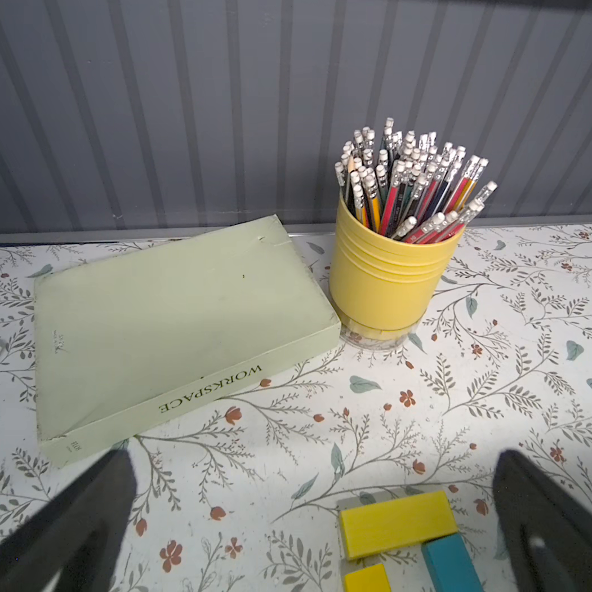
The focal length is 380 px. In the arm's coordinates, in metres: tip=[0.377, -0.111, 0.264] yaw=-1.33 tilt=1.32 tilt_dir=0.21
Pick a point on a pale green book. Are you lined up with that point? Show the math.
Pale green book: pixel (181, 314)
Where the gripper would land if lowered straight down: below the picture
Gap right in the picture ≈ -0.109 m
Gap up in the picture ≈ 0.208 m
Picture right, in the arm's axes = (cos(yaw), sin(yaw)) = (cos(-1.33), sin(-1.33)) = (0.238, -0.971)
Picture up, in the arm's axes = (-sin(yaw), cos(yaw)) = (0.971, 0.238)
Move = gap right * picture right + gap up * picture up = -0.109 * (0.238, -0.971) + 0.208 * (0.971, 0.238) = (0.176, 0.155) m
Goal = tip + move = (0.377, -0.111) + (0.176, 0.155) = (0.553, 0.044) m
Distance to move = sqrt(0.176^2 + 0.155^2) = 0.235 m
Lined up (within 0.02 m)? 0.235 >= 0.02, so no
